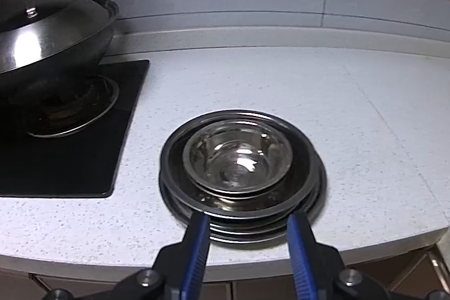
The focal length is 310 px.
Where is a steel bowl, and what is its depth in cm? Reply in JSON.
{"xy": [235, 157], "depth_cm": 39.4}
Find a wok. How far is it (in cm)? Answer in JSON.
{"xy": [48, 43], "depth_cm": 34.5}
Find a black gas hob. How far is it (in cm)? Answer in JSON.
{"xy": [14, 162], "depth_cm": 38.2}
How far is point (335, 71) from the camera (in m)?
0.638
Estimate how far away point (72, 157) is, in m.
0.398
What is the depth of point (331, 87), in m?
0.580
